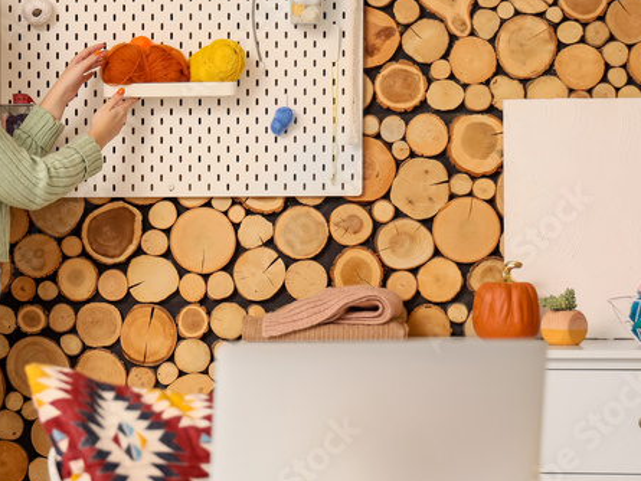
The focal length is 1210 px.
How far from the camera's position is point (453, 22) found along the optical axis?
10.6 ft

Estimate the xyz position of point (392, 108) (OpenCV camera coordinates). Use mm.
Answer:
(185, -344, 3214)

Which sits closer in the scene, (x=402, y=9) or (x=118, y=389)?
(x=118, y=389)

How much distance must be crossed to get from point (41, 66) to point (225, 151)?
533 mm

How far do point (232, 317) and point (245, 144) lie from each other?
0.45 meters

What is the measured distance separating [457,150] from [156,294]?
0.87m

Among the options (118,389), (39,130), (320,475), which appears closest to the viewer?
(320,475)

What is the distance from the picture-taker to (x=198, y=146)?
3.14 m

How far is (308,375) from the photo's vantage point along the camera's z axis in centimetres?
122

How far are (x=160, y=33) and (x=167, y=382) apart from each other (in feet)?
2.99

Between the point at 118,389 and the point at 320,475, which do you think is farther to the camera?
the point at 118,389

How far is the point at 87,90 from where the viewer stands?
3106mm

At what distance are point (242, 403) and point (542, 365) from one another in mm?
324

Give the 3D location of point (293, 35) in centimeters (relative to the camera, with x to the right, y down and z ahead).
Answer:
(-7, -54, 319)

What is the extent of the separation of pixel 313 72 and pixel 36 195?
867 millimetres

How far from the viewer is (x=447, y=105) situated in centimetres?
322

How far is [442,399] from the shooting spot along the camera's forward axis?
1.27 metres

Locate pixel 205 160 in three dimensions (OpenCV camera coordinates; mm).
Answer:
(-300, -208, 3144)

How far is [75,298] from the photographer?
3.11 meters

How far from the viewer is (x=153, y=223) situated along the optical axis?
314 centimetres

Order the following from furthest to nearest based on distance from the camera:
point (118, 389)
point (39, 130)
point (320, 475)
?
point (39, 130)
point (118, 389)
point (320, 475)

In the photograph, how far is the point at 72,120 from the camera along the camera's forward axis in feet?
10.2

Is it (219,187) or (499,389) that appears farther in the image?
(219,187)
